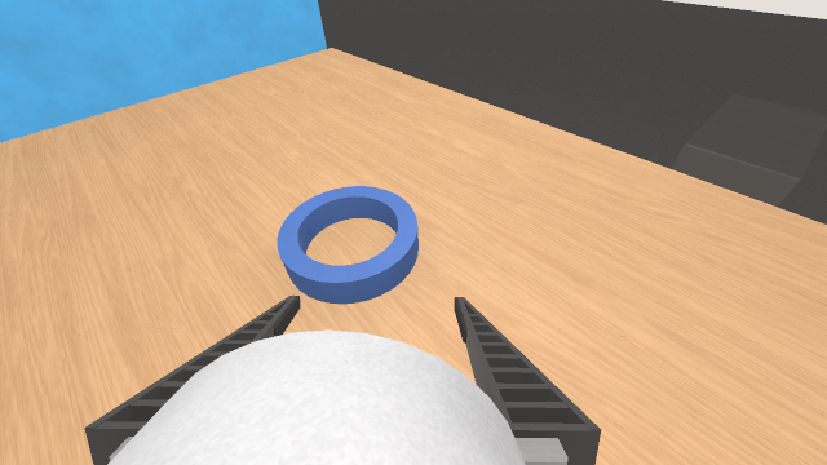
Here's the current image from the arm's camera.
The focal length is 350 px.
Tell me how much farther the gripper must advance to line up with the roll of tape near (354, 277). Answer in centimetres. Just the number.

7.9

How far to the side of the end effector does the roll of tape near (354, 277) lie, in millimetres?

left 23

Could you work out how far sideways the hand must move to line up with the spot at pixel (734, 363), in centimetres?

right 20.3

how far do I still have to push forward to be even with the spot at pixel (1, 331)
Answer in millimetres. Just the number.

81

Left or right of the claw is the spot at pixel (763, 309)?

right

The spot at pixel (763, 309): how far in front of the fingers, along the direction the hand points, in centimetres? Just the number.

6.9

